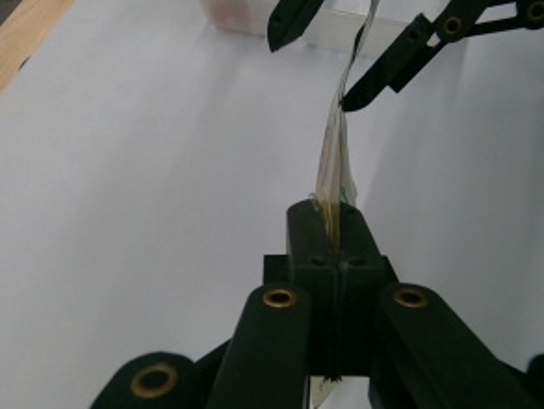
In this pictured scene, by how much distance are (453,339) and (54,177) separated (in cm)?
34.8

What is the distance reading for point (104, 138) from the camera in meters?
0.349

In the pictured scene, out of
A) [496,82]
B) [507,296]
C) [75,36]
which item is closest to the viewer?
[507,296]

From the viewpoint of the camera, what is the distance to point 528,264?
265mm

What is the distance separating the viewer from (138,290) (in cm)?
28.8

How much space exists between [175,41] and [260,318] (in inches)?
14.76

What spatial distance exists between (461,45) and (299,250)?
33.9 cm

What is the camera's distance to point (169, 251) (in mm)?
298

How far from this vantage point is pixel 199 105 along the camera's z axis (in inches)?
13.90

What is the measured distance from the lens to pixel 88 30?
1.341 ft

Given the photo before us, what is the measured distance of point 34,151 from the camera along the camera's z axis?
35.1cm

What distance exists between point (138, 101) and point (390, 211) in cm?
23.8

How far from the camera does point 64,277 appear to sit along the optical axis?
0.980ft

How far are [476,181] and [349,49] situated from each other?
6.19 inches

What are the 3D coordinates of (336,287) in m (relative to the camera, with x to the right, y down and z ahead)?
(0.014, 0.017, 0.084)

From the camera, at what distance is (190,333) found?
27.1cm

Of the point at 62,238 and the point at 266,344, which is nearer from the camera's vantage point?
the point at 266,344

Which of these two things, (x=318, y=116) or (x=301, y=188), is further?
(x=318, y=116)

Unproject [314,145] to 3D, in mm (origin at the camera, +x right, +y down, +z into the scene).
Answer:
(34, -47, 323)

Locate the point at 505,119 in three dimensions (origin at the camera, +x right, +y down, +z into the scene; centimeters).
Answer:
(18.5, -6.7, 31.4)

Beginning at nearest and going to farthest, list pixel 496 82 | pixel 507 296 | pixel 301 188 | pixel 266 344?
pixel 266 344, pixel 507 296, pixel 301 188, pixel 496 82

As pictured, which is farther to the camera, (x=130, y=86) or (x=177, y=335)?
(x=130, y=86)

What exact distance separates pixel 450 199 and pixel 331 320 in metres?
0.239
